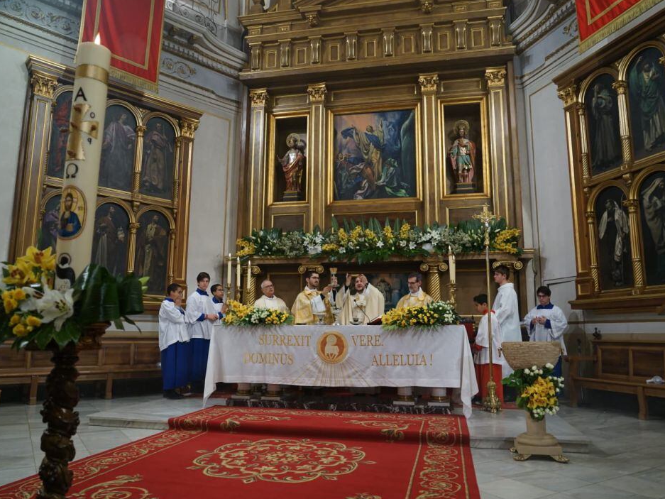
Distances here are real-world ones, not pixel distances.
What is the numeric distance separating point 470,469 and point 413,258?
18.9 ft

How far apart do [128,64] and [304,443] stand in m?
7.35

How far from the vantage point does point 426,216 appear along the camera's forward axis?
33.7 ft

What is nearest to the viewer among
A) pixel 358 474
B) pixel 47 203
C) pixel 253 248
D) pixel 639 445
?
pixel 358 474

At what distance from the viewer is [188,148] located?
10485 millimetres

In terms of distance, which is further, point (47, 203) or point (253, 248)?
point (253, 248)

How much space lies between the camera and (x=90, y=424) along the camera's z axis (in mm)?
5915

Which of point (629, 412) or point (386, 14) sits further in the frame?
point (386, 14)

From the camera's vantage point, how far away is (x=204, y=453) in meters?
4.49

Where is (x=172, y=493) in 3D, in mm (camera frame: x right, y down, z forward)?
(-1013, 1549, 3357)

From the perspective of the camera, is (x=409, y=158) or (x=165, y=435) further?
(x=409, y=158)

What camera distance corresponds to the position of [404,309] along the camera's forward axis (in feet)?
20.9

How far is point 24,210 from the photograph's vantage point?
26.8ft

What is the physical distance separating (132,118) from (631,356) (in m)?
9.01

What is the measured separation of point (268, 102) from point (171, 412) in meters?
7.41

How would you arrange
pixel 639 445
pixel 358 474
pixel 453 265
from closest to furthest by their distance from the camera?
pixel 358 474, pixel 639 445, pixel 453 265

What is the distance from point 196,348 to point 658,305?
6765 mm

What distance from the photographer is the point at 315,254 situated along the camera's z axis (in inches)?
393

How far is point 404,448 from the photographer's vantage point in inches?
186

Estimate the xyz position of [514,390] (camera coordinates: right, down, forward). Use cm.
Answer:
(290, 225, 846)

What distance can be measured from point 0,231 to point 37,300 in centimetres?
726

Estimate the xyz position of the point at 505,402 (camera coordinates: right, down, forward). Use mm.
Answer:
(2589, 2282, 7951)

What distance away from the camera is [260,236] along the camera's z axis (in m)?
10.3
